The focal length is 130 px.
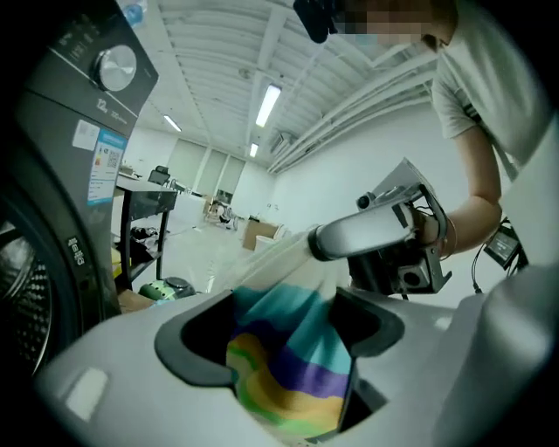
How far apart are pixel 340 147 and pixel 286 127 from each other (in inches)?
56.40

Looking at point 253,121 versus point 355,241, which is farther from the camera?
point 253,121

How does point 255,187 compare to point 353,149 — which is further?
point 255,187

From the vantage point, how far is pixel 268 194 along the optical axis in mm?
4743

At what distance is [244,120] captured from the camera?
2.59 metres

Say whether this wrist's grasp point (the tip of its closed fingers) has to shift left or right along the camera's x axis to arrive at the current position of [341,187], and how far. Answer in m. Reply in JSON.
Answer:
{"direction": "right", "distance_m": 0.782}

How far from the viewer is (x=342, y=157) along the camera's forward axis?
1707mm

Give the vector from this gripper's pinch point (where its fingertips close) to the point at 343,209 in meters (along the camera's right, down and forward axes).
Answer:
(0.731, -0.245, 1.344)

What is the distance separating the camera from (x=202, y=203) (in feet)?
9.02

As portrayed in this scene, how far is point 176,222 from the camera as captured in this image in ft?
7.42

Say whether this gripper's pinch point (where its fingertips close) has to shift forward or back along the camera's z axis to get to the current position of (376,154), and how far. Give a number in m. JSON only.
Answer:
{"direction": "forward", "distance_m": 1.044}

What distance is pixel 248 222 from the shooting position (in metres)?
2.44

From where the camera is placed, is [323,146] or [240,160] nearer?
[323,146]

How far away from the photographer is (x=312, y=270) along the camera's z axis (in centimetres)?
7.7

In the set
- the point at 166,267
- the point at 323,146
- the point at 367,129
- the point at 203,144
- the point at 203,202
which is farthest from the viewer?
the point at 203,144

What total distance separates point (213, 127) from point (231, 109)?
1.35 metres

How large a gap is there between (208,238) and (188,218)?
2.724ft

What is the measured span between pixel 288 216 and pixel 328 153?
1508 mm

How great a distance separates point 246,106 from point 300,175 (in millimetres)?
1904

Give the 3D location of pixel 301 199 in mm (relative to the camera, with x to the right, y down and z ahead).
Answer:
(411, -511, 2543)

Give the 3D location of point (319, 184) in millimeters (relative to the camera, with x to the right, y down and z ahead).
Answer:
(646, -688, 2115)

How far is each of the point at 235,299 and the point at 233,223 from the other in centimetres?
363.7

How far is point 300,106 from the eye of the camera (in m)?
1.76

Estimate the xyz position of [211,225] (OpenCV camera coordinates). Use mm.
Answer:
(-1700, 9, 3012)

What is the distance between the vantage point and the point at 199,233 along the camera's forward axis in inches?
88.77

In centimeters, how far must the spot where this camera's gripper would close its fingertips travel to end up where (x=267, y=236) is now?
244.8

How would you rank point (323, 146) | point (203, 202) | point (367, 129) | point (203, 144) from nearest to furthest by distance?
1. point (367, 129)
2. point (323, 146)
3. point (203, 202)
4. point (203, 144)
